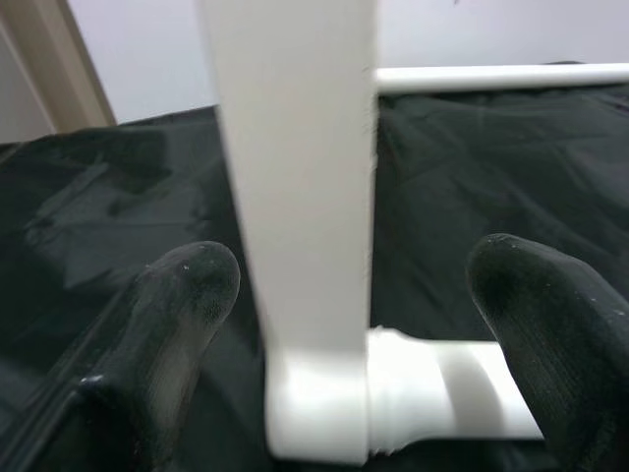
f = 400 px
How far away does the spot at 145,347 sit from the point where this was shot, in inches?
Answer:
2.4 inches
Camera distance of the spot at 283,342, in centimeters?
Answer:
12.7 centimeters
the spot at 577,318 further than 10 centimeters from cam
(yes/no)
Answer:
No
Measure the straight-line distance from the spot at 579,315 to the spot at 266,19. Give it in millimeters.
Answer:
72 millimeters
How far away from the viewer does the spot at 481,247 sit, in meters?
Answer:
0.096 meters
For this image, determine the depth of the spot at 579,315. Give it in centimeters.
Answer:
6.3 centimeters
